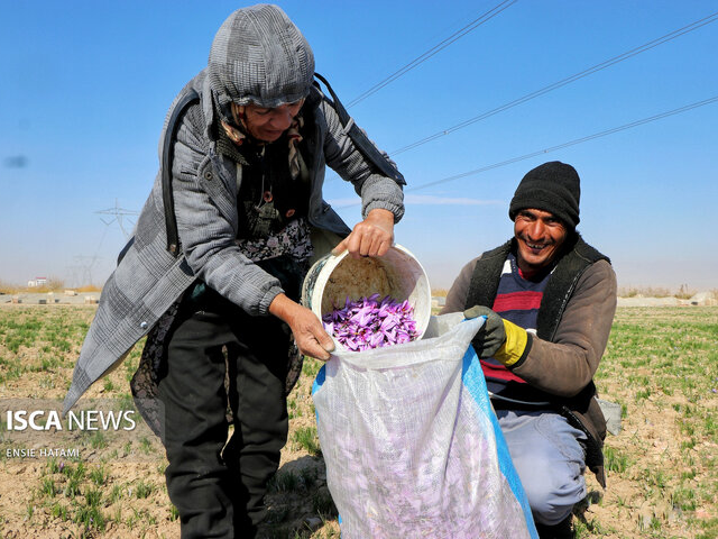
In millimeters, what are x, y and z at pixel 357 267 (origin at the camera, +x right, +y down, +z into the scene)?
(-7, -7, 2694)

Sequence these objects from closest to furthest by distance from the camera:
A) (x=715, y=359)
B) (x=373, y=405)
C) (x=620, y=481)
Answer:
(x=373, y=405) → (x=620, y=481) → (x=715, y=359)

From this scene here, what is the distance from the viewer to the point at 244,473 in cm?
295

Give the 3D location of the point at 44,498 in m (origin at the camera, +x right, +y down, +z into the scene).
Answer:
(-1.79, 1.30, 3.53)

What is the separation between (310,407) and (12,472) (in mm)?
2398

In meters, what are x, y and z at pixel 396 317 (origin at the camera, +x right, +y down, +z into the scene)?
(0.16, 0.20, 2.57)

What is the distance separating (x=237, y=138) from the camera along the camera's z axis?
245 cm

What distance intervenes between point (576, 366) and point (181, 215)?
1751 millimetres

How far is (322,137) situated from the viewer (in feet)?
8.96

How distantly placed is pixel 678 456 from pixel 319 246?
3.14m

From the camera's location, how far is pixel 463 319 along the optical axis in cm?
257

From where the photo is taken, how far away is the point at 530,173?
3.01m

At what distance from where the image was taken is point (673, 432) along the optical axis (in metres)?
4.89

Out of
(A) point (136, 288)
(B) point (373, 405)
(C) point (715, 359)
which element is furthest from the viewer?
(C) point (715, 359)

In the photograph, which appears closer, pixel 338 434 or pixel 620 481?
pixel 338 434

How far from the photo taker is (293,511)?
3.51m

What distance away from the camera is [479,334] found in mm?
2387

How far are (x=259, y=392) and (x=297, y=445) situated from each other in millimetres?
1673

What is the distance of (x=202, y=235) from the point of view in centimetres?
245

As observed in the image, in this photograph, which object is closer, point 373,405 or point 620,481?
point 373,405

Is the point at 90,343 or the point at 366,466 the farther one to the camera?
the point at 90,343

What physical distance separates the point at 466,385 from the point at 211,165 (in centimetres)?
132

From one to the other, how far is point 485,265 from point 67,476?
9.45ft
